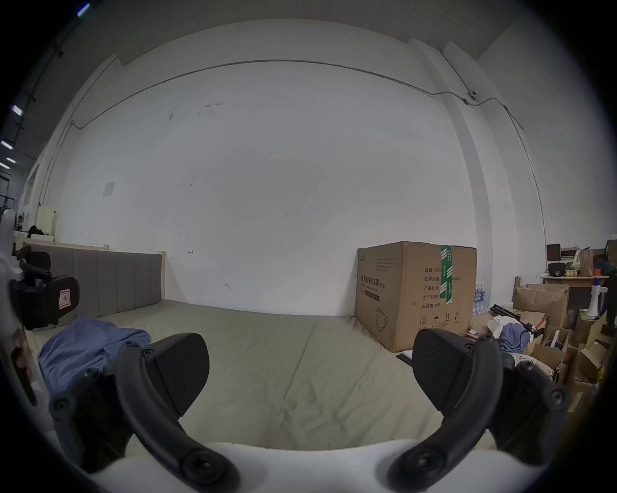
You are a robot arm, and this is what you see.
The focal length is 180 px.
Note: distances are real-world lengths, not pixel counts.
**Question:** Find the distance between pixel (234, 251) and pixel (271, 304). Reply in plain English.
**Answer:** Pixel (271, 304) lies at a distance from pixel (234, 251) of about 0.47 m.

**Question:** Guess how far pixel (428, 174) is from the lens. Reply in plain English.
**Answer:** The z-distance from the camera to pixel (428, 174) is 1.42 m.

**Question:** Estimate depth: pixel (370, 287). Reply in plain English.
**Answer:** The estimated depth of pixel (370, 287) from the camera is 1.02 m.

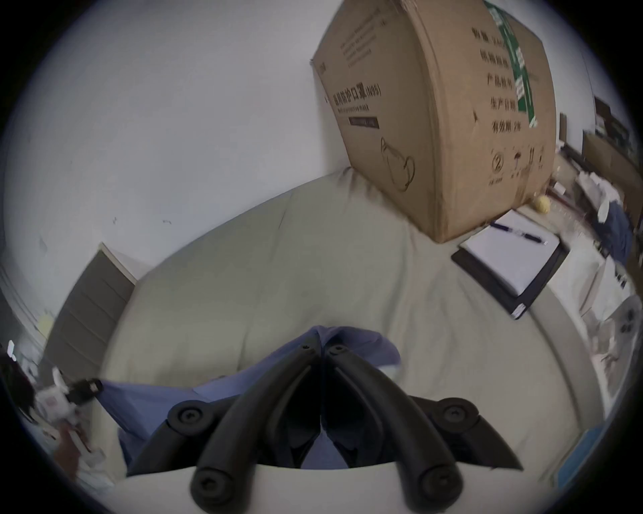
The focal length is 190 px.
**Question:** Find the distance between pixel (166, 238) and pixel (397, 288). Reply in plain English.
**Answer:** Pixel (397, 288) lies at a distance from pixel (166, 238) of about 1.11 m.

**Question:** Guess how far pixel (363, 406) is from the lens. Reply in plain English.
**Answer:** The z-distance from the camera to pixel (363, 406) is 0.05 m.

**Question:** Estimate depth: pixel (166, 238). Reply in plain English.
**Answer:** The estimated depth of pixel (166, 238) from the camera is 0.81 m.

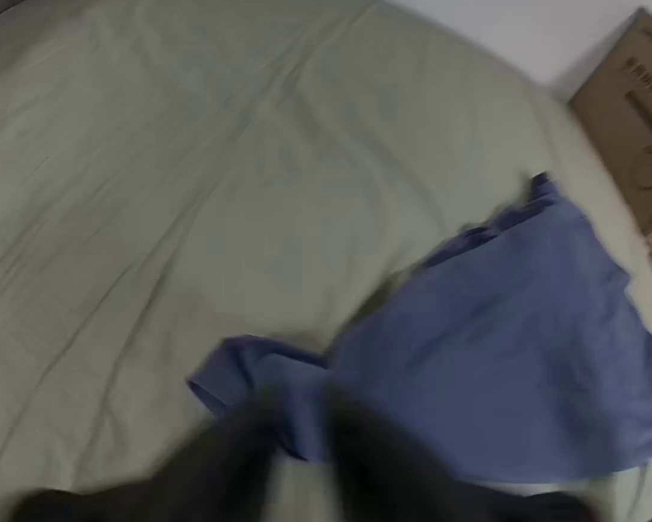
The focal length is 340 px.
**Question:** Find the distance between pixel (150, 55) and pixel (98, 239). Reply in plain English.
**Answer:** Pixel (98, 239) lies at a distance from pixel (150, 55) of about 0.24 m.

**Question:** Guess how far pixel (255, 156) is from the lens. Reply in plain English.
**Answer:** The z-distance from the camera to pixel (255, 156) is 0.28 m.

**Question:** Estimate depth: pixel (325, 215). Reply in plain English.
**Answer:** The estimated depth of pixel (325, 215) from the camera is 0.28 m.

